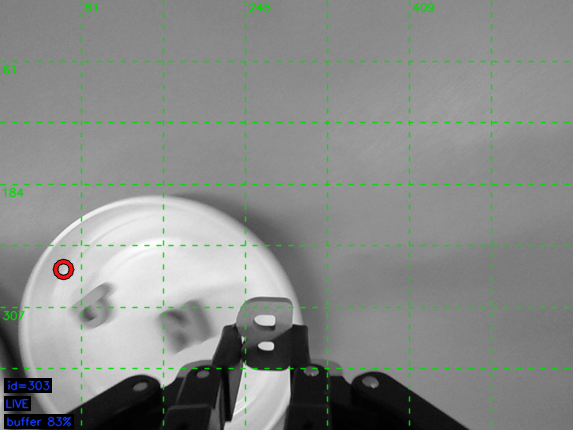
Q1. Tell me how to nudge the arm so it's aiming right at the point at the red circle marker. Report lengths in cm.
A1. left by 15.2 / up by 1.1

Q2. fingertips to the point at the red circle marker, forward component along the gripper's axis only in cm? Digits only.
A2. 8.9

